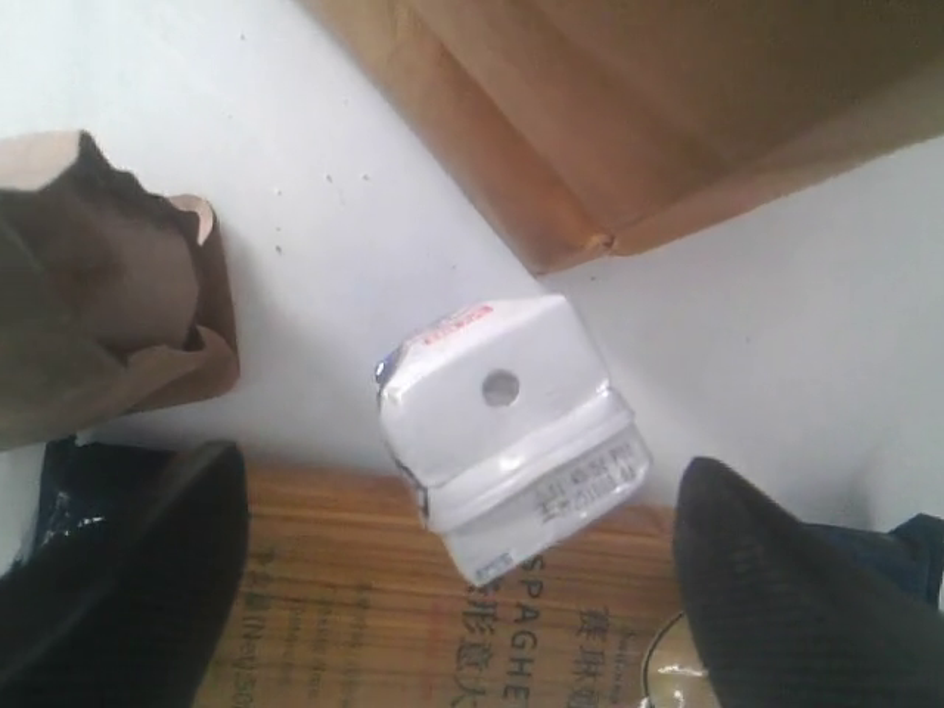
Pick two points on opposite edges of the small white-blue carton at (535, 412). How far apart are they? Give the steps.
Real size ≈ 4.4 cm
Opposite edges: (412, 480), (607, 373)
Apparent size = √((607 - 412)² + (480 - 373)²) = 222 px
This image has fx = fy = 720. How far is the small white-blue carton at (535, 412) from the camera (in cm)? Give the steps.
Depth = focal length · real size / apparent size = 720 · 4.4 / 222 = 14.3 cm
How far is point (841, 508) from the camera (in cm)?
25.9
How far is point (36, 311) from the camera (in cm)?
10.3
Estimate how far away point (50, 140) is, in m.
0.13
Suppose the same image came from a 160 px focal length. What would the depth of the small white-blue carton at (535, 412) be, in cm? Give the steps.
Depth = focal length · real size / apparent size = 160 · 4.4 / 222 = 3.2 cm
